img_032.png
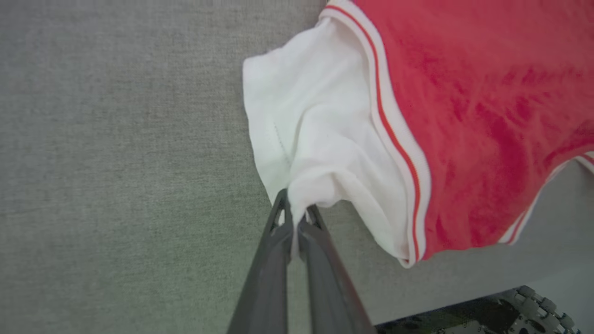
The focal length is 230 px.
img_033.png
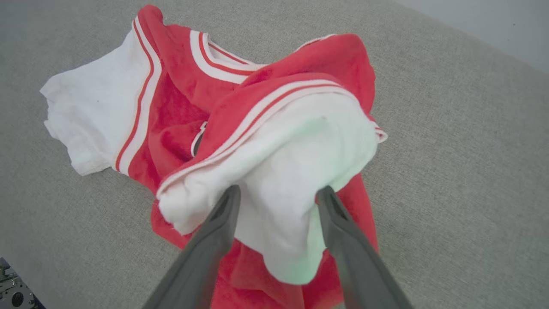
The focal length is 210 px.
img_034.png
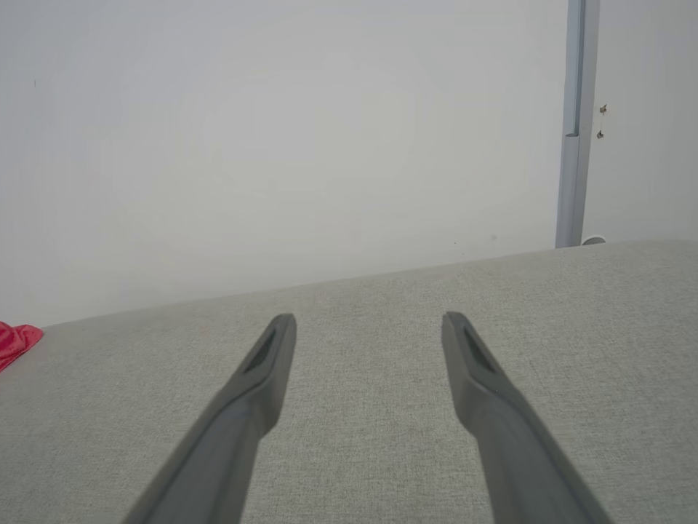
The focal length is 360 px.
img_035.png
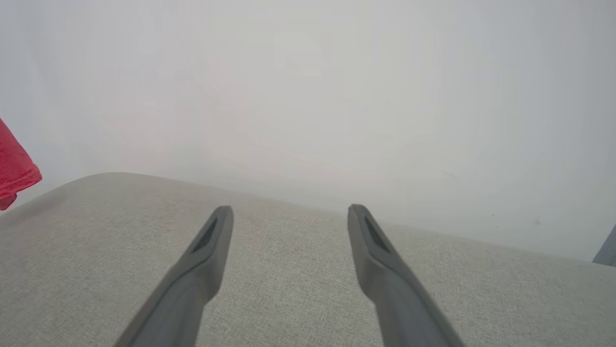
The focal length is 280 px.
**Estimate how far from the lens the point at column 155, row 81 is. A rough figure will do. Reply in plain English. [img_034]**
Estimated at 53 centimetres.

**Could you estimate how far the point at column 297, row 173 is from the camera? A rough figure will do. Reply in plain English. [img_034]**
It's 58 centimetres away.

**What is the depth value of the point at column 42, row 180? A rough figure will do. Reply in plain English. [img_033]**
20 centimetres.

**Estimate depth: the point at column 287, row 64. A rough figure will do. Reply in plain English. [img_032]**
Maybe 12 centimetres.

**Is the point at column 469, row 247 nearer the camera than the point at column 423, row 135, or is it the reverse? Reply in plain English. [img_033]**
That's the point at column 469, row 247.

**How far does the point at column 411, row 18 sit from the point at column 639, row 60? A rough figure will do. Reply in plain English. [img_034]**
My estimate is 34 centimetres.

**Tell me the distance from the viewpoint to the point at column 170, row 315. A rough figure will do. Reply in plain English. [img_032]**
That's 11 centimetres.

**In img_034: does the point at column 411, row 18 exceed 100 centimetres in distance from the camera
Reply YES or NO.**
NO.

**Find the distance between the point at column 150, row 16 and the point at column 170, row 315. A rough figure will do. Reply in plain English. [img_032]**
I get 15 centimetres.

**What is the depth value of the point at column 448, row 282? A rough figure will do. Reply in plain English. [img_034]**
Looks like 40 centimetres.

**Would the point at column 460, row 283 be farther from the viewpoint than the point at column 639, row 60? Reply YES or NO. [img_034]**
NO.

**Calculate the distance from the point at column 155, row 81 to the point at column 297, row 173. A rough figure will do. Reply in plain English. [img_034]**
25 centimetres or so.

